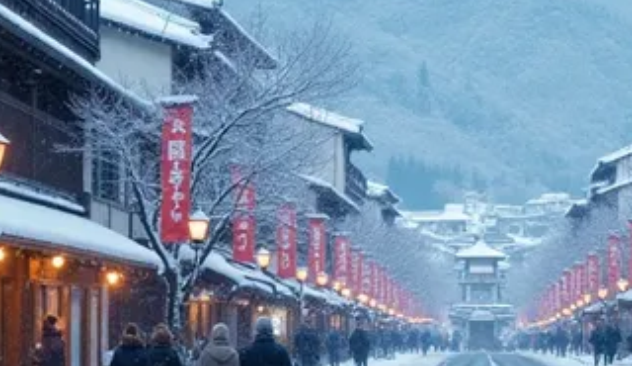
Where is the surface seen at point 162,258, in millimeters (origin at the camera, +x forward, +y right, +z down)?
(40384, -3126, 1532)

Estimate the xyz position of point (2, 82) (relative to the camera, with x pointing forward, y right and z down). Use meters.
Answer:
(38.72, -6.12, -1.99)

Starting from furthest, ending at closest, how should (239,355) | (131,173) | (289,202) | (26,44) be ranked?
1. (289,202)
2. (131,173)
3. (26,44)
4. (239,355)

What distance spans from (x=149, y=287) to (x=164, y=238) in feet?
47.7

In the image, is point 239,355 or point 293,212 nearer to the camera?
point 239,355

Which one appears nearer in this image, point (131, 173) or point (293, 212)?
point (131, 173)

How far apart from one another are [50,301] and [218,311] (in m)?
29.9

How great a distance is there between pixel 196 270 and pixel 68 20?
6.84 meters

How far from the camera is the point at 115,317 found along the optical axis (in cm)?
4973

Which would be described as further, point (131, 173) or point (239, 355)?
point (131, 173)

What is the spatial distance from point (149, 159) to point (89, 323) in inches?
333

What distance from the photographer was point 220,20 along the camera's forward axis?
69835 millimetres

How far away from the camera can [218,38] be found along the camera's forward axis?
68.1m

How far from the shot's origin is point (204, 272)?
179 feet

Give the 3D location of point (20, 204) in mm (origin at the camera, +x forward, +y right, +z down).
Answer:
(36094, -5370, 385)

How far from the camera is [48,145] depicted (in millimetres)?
42633

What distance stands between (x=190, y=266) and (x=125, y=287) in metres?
2.32

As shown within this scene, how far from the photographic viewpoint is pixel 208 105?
175 ft

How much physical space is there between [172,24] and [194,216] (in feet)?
69.1

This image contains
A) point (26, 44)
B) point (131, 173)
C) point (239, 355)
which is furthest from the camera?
point (131, 173)

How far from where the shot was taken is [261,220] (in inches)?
2539

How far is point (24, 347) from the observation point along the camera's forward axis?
3745 cm

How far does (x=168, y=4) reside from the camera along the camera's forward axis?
69837mm
